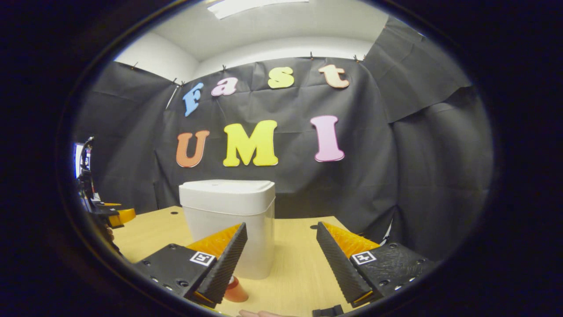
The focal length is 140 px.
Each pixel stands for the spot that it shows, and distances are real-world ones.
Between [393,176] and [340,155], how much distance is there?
0.373m

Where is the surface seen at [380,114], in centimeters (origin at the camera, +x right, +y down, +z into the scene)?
(60.5, -34.6, 67.6)

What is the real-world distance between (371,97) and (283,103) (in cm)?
59.7

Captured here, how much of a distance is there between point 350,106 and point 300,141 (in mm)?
399

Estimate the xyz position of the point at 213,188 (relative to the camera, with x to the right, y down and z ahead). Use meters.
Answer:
(-0.127, 0.052, 0.229)

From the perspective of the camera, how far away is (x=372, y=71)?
0.646 meters

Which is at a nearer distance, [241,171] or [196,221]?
[196,221]

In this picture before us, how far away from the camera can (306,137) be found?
2.533 feet

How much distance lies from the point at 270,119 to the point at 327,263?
0.863 metres

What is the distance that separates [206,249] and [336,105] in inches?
35.41

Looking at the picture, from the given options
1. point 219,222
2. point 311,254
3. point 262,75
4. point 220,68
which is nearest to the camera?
point 219,222

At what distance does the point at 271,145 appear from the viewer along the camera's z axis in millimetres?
809

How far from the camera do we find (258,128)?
830 mm

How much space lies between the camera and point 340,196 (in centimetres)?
73.5

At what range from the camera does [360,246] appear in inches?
3.30

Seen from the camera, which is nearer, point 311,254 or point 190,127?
point 311,254

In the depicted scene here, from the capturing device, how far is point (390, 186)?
25.60 inches

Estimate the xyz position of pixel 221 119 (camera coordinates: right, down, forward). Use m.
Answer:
(-0.425, -0.338, 0.865)

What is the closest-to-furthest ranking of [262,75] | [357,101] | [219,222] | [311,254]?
[219,222], [311,254], [357,101], [262,75]

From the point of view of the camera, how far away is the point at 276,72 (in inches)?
33.90

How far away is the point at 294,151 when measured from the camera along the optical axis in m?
0.780

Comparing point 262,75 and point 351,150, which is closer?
point 351,150

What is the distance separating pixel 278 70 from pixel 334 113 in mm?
599
